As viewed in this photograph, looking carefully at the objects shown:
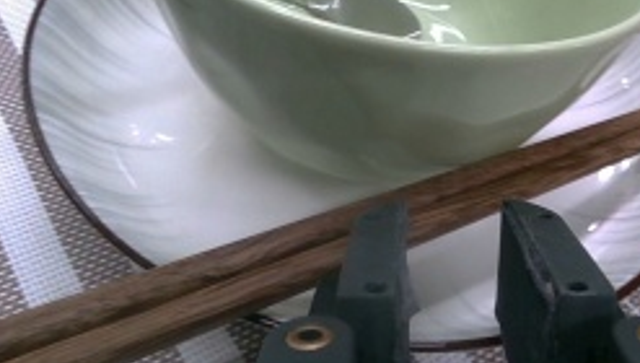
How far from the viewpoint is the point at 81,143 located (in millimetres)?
138

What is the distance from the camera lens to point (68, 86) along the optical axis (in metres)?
0.148

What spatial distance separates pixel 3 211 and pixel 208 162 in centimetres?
5.1

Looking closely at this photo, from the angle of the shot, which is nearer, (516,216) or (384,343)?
(384,343)

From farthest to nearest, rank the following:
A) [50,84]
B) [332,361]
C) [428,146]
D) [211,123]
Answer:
[211,123], [50,84], [428,146], [332,361]

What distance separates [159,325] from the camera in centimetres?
8.6

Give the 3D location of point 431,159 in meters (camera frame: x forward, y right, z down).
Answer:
(0.104, 0.021, -0.004)

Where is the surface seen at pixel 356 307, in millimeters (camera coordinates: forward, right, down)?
(71, 5, 16)

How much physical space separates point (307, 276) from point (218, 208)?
0.061m

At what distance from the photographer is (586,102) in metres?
0.178

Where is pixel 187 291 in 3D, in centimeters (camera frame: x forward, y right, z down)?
(8.9, -2.0, 1.7)

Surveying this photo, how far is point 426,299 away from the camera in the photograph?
5.58 inches

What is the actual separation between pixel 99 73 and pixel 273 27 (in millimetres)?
84

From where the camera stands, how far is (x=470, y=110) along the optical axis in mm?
103

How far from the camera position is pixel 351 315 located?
2.81 inches

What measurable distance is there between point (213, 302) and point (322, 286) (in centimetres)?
1.6

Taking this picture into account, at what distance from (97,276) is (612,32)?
12.6cm

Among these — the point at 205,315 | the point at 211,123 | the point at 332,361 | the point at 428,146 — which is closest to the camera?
the point at 332,361

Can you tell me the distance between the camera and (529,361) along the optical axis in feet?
0.258

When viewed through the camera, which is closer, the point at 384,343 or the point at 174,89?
the point at 384,343

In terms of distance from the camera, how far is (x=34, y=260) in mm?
144

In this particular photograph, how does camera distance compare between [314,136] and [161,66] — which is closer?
[314,136]
